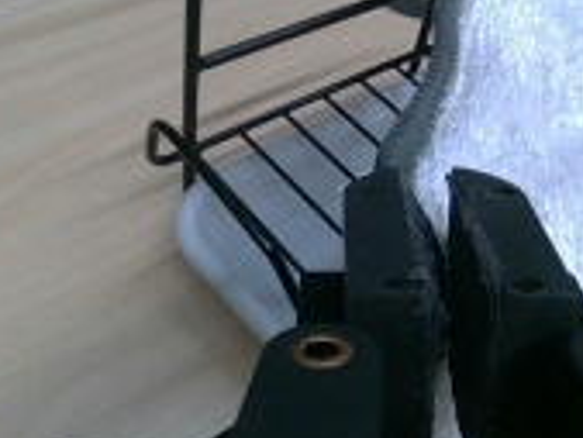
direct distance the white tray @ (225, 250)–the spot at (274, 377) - 156 mm
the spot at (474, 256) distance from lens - 85 mm
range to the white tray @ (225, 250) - 224 mm
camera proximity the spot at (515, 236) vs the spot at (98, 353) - the spot at (515, 236)
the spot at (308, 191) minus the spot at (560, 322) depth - 169 mm
